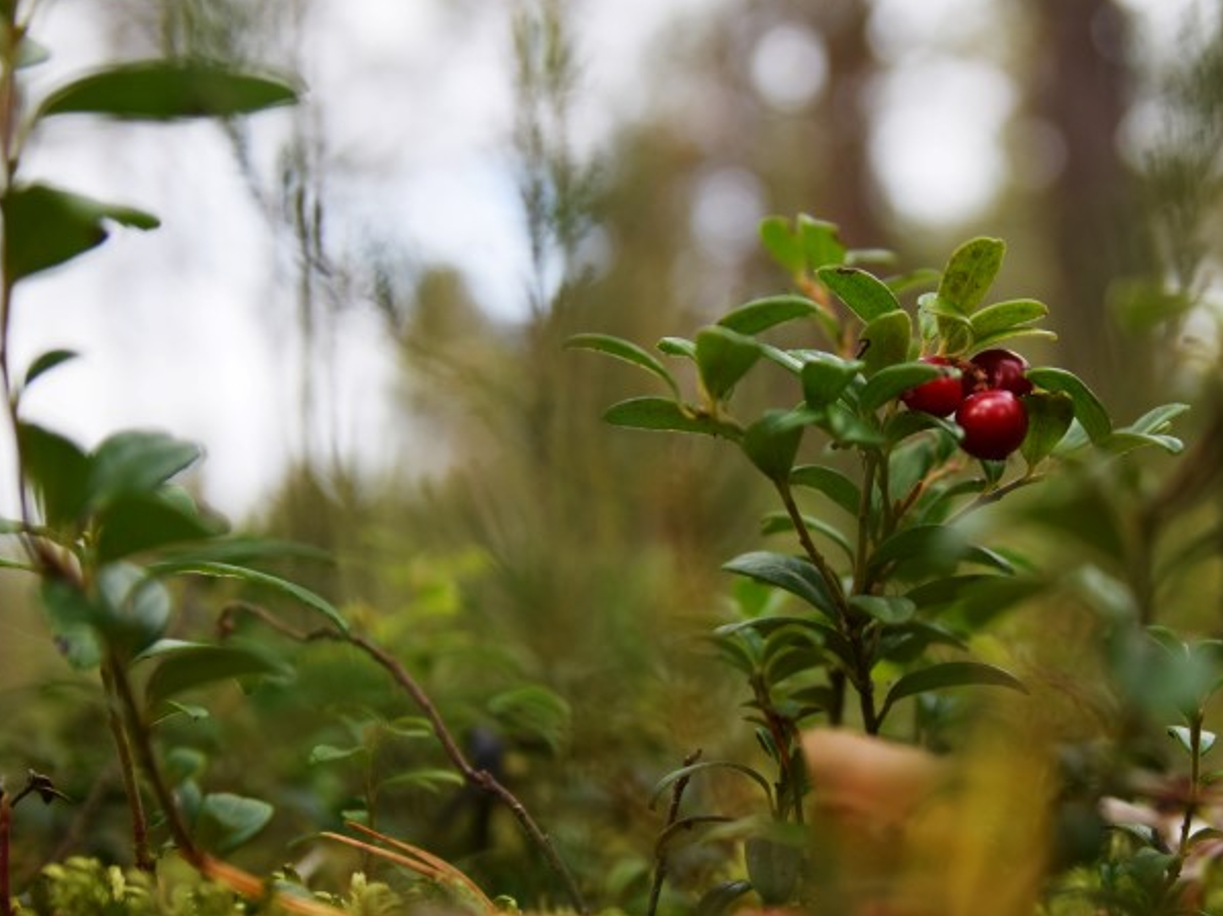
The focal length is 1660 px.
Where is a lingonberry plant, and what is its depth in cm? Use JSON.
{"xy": [872, 481], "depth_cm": 20.1}
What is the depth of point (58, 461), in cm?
16.4
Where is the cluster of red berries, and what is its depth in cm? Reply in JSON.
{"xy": [978, 401], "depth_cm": 19.0}
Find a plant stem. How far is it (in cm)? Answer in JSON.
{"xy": [127, 773], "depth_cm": 19.2}
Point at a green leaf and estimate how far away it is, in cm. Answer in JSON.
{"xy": [168, 93], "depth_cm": 17.2}
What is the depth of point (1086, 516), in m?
0.151
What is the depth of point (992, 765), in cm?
15.2
